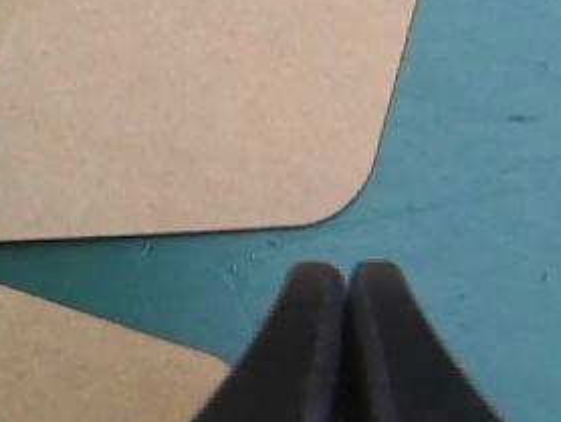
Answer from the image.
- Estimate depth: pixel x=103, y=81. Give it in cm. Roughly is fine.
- It's 25 cm away.
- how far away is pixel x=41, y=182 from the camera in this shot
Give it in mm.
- Roughly 246 mm from the viewpoint.
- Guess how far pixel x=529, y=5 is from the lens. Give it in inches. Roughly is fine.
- I'd say 10 in.
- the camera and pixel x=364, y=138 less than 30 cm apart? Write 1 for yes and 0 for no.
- 1
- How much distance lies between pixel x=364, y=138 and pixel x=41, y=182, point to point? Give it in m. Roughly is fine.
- They're about 0.08 m apart.
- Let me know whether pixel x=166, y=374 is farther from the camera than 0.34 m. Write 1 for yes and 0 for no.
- 0
